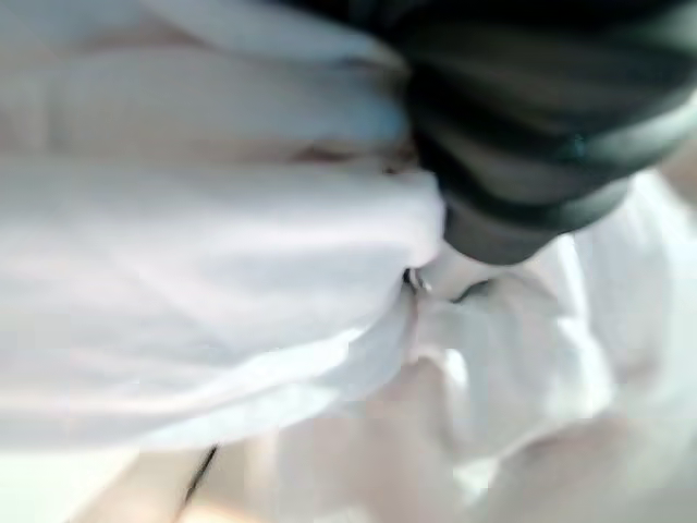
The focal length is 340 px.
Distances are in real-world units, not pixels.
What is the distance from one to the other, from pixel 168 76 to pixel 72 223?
0.107ft

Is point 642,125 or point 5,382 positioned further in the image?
point 5,382

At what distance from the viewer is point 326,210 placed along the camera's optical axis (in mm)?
67

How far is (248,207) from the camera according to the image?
0.064 m

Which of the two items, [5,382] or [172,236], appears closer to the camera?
[172,236]

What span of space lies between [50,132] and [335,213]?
0.056 meters

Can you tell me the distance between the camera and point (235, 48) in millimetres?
67

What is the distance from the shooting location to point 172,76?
6.5 centimetres

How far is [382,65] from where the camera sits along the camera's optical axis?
0.069 m

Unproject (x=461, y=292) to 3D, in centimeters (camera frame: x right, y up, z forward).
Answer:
(2.8, -0.3, 9.0)

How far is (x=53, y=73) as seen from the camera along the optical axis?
6.1 cm

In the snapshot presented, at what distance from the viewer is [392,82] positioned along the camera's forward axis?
2.73 inches

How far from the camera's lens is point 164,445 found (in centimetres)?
9.0

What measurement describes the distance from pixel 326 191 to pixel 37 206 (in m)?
0.050

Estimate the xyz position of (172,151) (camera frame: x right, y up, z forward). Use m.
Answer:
(-0.035, 0.024, 0.065)

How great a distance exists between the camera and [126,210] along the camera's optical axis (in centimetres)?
6.2

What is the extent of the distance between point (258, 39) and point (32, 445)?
114 mm

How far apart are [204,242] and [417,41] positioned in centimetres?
5.2

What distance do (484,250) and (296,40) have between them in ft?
0.182

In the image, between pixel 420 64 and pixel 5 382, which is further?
pixel 5 382

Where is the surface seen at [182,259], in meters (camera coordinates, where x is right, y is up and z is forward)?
(-0.033, 0.004, 0.065)
